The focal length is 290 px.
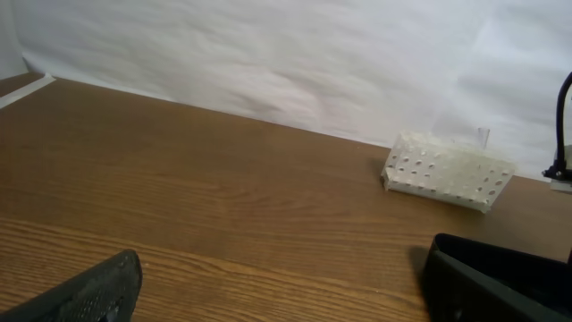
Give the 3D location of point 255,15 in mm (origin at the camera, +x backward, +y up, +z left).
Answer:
(-538, 272, 46)

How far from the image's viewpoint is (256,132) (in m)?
0.582

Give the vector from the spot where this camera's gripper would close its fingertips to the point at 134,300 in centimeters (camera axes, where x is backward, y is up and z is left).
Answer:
(0.1, -1.0, 4.8)

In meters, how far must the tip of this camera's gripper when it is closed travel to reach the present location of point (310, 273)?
0.235

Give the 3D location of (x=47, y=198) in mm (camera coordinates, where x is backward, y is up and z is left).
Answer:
(-333, -42, 269)

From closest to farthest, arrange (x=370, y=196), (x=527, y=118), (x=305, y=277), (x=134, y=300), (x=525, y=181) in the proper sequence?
(x=134, y=300), (x=305, y=277), (x=370, y=196), (x=527, y=118), (x=525, y=181)

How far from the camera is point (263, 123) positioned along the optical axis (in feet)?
2.048

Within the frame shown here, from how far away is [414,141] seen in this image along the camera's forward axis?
460 mm

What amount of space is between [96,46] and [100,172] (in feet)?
1.156

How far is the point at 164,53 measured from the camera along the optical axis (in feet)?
1.925

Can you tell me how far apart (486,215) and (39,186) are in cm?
65.3

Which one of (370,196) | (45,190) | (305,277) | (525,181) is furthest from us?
(525,181)

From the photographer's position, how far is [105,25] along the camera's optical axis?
57.1 centimetres

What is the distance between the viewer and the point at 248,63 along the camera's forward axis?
0.582 metres

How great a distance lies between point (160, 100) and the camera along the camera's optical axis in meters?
0.629

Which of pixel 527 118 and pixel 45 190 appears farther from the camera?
pixel 527 118

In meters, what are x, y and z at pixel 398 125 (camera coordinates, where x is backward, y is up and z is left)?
(-0.619, 0.077, -0.253)

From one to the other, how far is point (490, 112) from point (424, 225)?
33.7 centimetres

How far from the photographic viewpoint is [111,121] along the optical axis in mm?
511

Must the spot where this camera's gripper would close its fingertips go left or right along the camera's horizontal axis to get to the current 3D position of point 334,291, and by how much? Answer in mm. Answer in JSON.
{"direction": "right", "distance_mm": 57}

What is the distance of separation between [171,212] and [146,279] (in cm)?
9.4

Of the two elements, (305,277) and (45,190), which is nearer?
(305,277)

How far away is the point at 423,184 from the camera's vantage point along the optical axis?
478mm

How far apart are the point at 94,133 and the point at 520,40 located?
76.5 cm

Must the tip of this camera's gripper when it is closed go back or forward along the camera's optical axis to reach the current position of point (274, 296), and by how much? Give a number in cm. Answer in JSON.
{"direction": "forward", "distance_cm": 18.5}

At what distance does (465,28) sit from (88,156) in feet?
2.186

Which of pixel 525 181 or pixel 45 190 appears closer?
pixel 45 190
